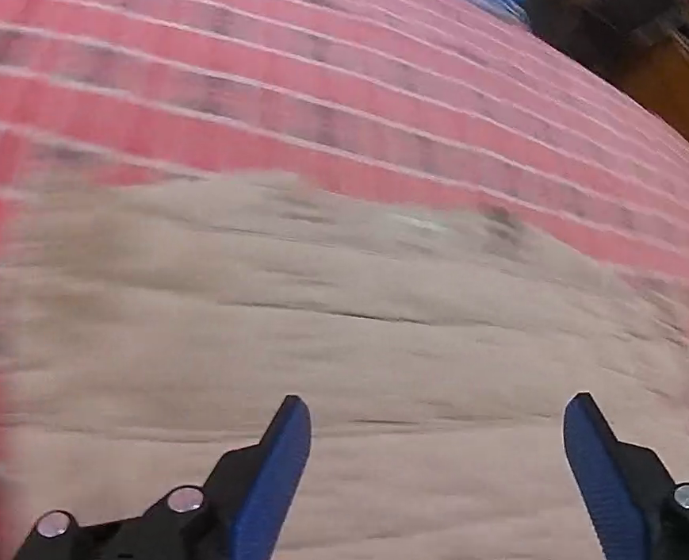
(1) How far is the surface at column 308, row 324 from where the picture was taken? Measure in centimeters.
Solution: 27.2 centimeters.
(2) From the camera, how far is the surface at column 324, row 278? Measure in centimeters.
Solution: 29.1 centimeters.
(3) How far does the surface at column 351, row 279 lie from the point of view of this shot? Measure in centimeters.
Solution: 29.9 centimeters.
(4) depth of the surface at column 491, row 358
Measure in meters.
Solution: 0.311 meters.
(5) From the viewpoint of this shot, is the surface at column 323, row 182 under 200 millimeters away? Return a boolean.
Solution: False
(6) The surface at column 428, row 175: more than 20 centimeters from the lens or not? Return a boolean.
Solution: True
